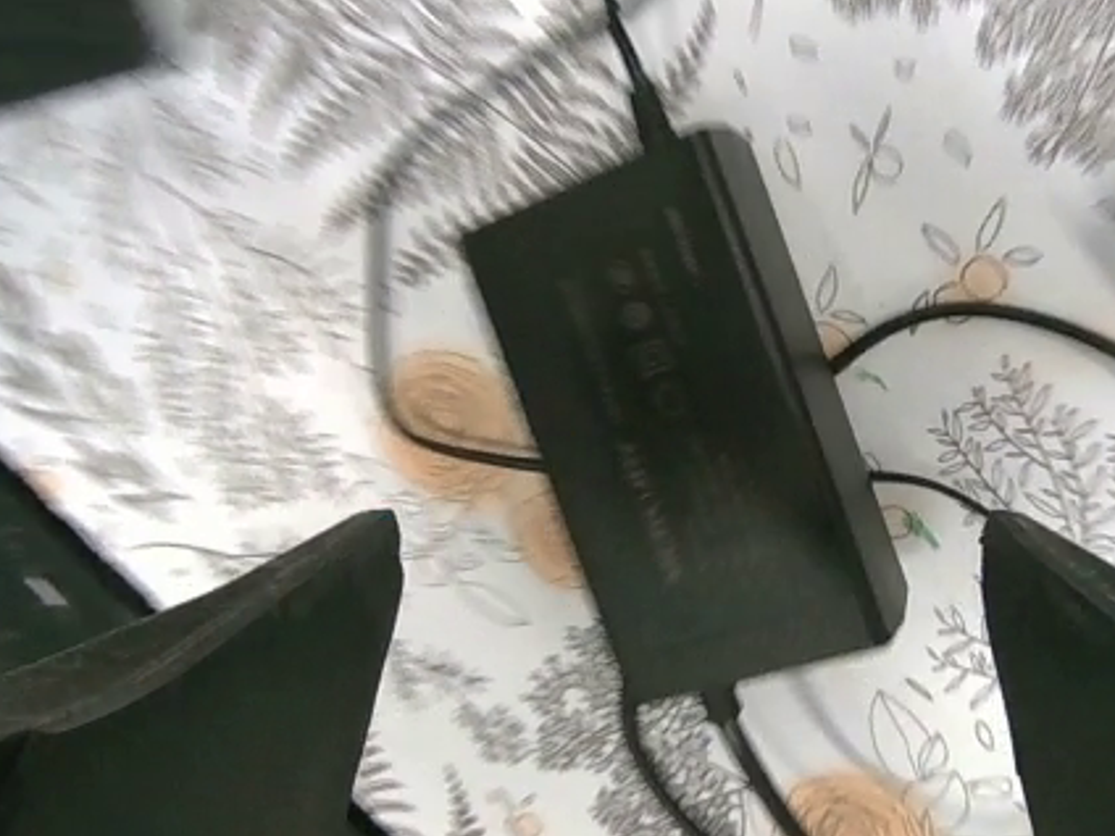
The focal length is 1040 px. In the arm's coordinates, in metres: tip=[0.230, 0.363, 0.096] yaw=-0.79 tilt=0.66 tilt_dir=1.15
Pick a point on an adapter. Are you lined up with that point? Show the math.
Adapter: at (685, 421)
Going straight down, the gripper lands at: (763, 442)
Offset right in the picture ≈ -0.016 m
Offset up in the picture ≈ 0.003 m
Picture right, in the arm's axes = (cos(yaw), sin(yaw)) = (cos(-0.79), sin(-0.79)) = (0.704, -0.710)
Picture up, in the arm's axes = (-sin(yaw), cos(yaw)) = (0.710, 0.704)
Move = offset right × picture right + offset up × picture up = -0.016 × (0.704, -0.710) + 0.003 × (0.710, 0.704) = (-0.009, 0.013) m
Goal = tip + move = (0.230, 0.363) + (-0.009, 0.013) = (0.221, 0.376) m
Distance to move = √((-0.009)² + 0.013²) = 0.016 m
Lined up (within 0.02 m)? 0.016 < 0.02, so yes
